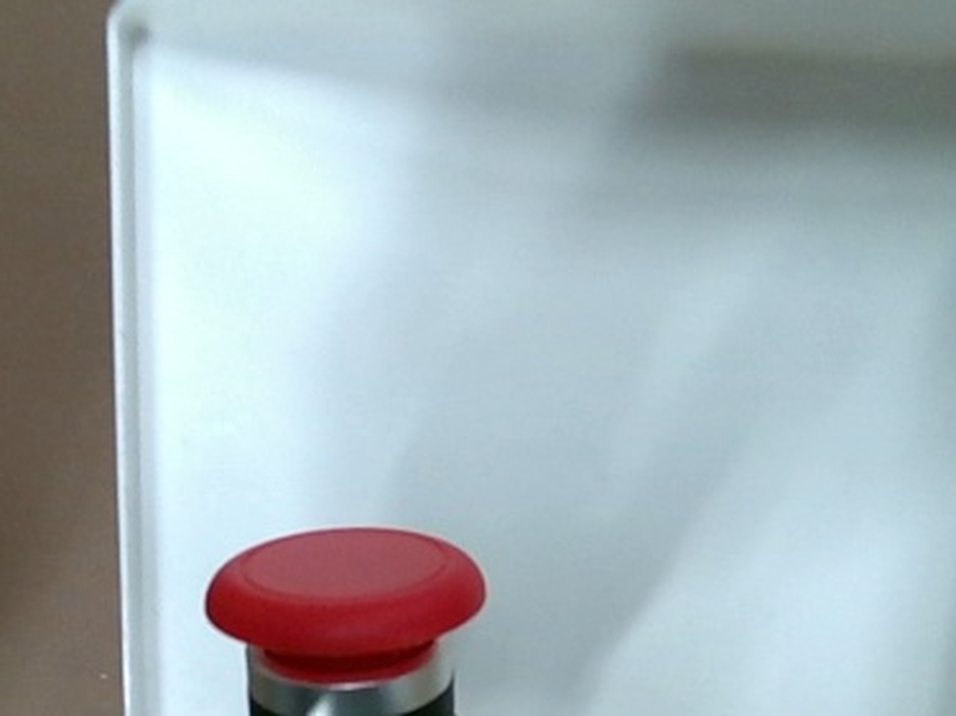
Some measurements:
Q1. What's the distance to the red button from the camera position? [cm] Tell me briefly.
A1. About 13.4 cm from the camera.

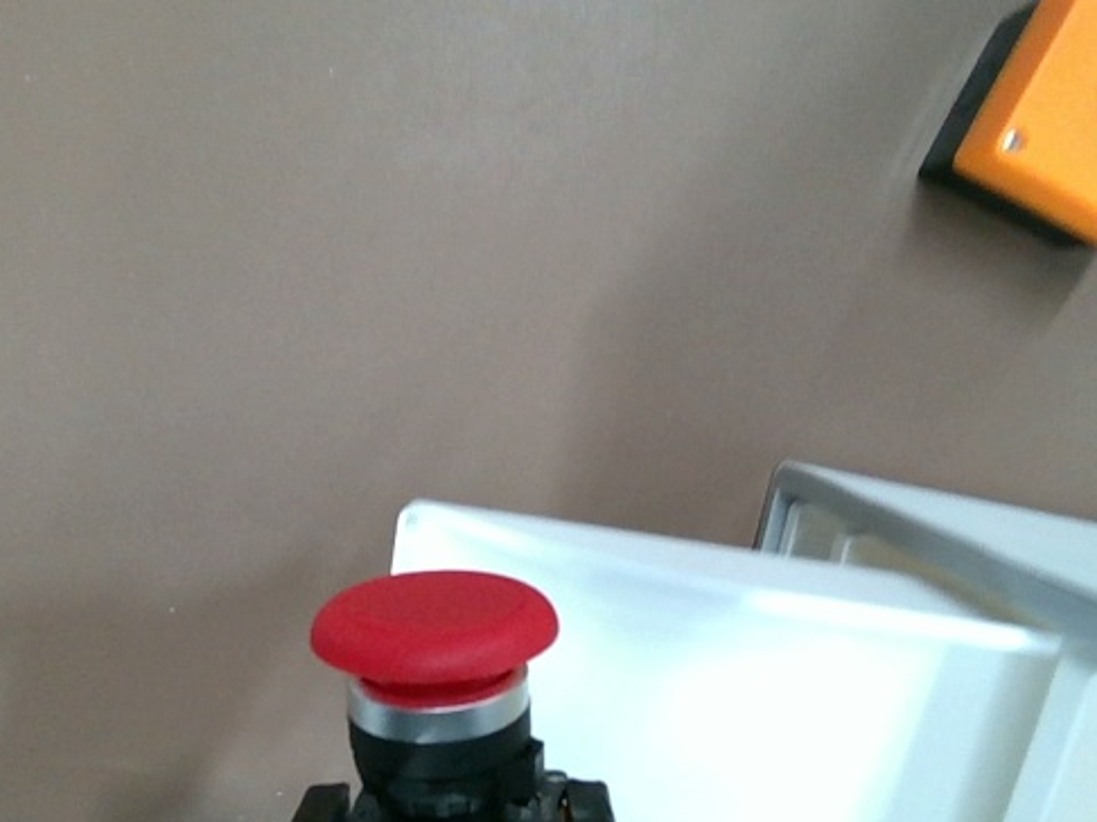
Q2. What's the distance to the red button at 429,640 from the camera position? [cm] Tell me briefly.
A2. About 13.3 cm from the camera.

